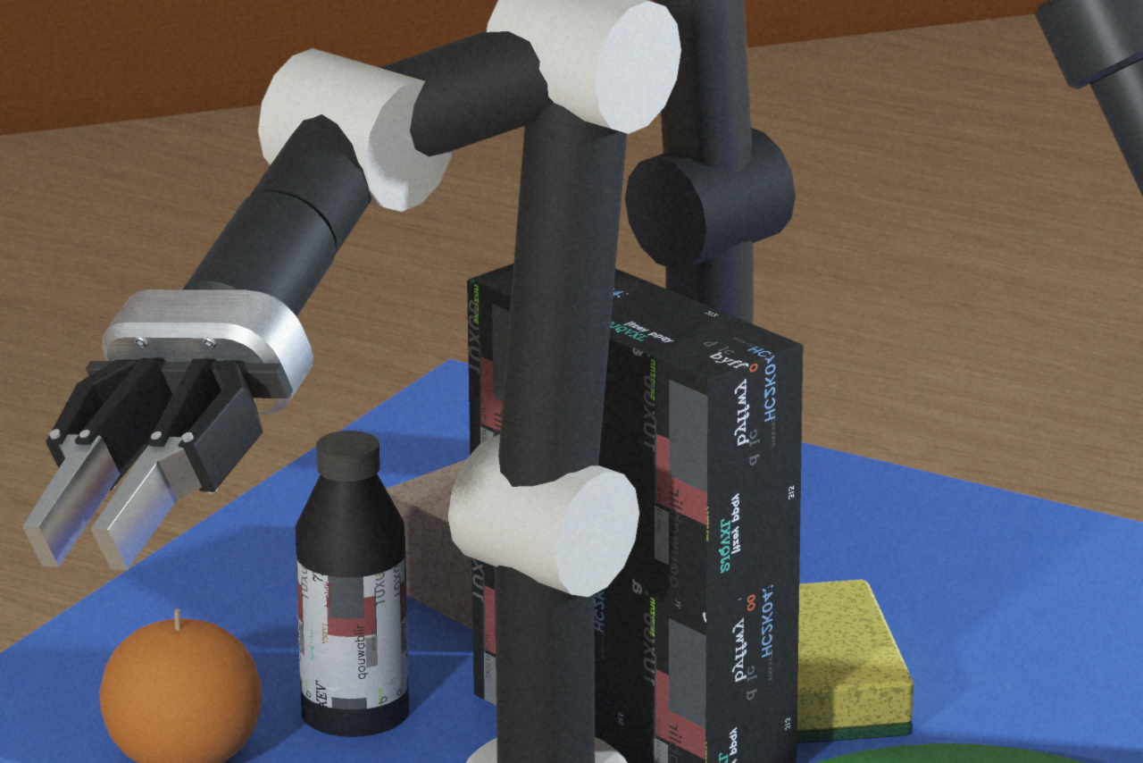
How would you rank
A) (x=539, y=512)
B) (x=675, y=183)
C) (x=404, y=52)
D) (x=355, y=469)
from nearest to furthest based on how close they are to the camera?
(x=539, y=512) → (x=355, y=469) → (x=675, y=183) → (x=404, y=52)

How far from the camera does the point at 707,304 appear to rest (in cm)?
244.6

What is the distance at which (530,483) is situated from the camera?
2.07 meters

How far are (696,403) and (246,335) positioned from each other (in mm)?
273

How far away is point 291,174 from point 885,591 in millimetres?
530

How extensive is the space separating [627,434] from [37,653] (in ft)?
1.21

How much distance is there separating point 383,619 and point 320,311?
254.3 centimetres

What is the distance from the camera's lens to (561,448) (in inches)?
81.24

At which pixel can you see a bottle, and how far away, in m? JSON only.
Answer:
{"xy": [352, 594], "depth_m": 2.215}

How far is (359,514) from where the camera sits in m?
2.21

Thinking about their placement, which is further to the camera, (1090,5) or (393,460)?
(393,460)

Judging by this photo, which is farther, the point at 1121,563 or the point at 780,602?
the point at 1121,563

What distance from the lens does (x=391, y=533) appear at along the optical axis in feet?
7.27

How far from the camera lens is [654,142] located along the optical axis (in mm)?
5193

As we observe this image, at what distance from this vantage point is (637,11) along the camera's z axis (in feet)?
6.56

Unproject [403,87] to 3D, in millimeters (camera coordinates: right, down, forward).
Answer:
(-73, -127, 2003)

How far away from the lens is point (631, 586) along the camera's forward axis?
2.17m

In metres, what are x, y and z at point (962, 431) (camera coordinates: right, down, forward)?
(0.376, 0.049, 4.476)
